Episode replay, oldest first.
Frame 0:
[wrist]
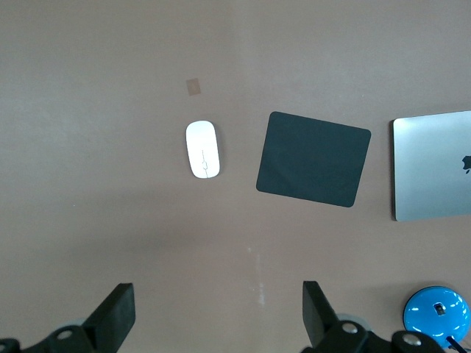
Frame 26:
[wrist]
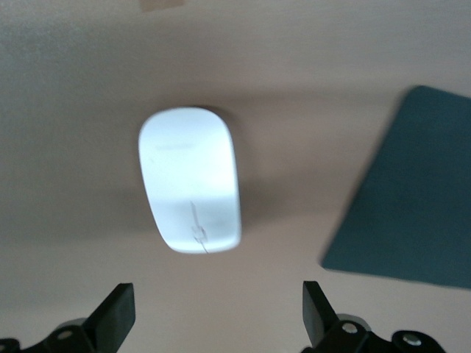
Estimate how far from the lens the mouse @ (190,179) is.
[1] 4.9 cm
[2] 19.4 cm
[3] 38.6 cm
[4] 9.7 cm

2

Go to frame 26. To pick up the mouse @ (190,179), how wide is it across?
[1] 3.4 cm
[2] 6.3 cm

2

